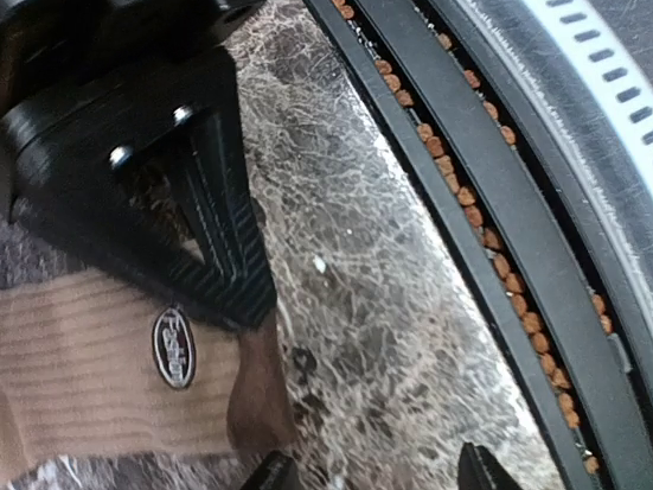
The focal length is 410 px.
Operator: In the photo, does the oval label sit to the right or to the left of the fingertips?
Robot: left
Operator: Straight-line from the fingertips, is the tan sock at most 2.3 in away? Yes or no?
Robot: no
